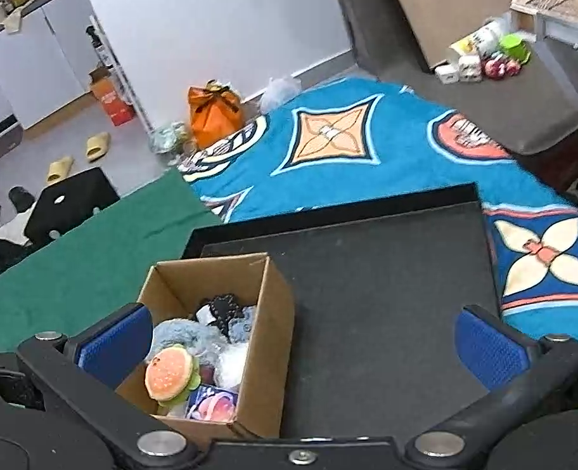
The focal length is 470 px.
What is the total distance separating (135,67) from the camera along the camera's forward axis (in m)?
1.621

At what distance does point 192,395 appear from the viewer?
0.430 metres

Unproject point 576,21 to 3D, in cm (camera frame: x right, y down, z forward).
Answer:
(30.4, -22.0, 39.3)

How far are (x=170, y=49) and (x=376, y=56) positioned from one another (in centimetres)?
99.1

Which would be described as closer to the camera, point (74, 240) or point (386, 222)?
point (386, 222)

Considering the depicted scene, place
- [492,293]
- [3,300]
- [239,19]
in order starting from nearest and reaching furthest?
1. [492,293]
2. [3,300]
3. [239,19]

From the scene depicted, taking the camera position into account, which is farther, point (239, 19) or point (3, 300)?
point (239, 19)

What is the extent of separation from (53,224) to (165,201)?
2.483 feet

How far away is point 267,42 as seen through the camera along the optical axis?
5.789 feet

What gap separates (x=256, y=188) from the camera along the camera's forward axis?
772mm

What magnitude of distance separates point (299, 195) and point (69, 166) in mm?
1796

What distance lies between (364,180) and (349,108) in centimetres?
21.0

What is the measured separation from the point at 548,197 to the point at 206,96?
1.323m

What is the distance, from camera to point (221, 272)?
0.529m

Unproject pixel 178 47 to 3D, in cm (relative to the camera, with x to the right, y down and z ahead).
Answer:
(-42.0, -69.4, 163.9)

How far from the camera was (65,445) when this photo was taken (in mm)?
55

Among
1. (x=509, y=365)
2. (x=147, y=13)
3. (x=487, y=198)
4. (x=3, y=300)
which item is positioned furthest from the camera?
(x=147, y=13)

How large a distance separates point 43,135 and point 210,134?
164.1cm

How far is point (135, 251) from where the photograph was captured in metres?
0.762

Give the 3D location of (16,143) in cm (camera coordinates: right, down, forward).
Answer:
(-184.3, -57.9, 275.6)

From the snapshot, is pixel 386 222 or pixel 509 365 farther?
pixel 386 222

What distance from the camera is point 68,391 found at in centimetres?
6.9

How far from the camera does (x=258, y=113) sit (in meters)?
1.723
